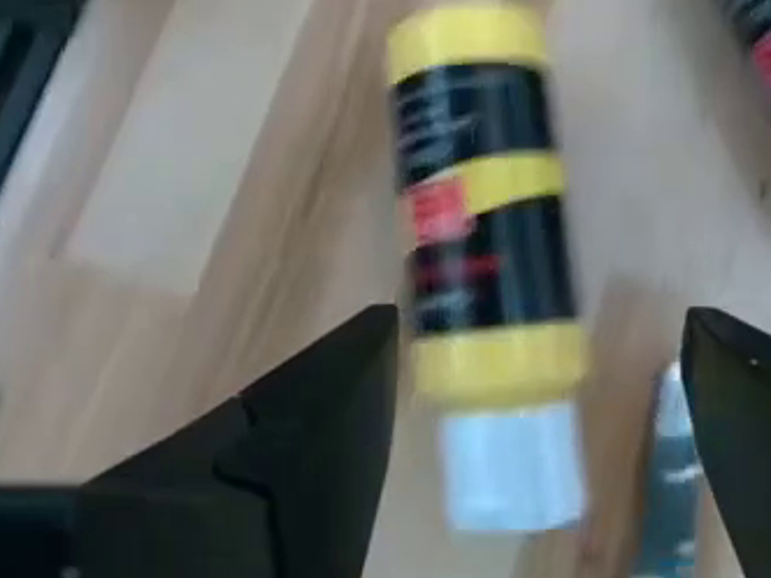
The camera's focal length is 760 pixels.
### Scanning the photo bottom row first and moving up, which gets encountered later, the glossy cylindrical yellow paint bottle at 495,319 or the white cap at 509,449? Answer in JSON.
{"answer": "the glossy cylindrical yellow paint bottle"}

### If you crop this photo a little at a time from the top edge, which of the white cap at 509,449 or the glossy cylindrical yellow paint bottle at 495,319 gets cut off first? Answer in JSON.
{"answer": "the glossy cylindrical yellow paint bottle"}

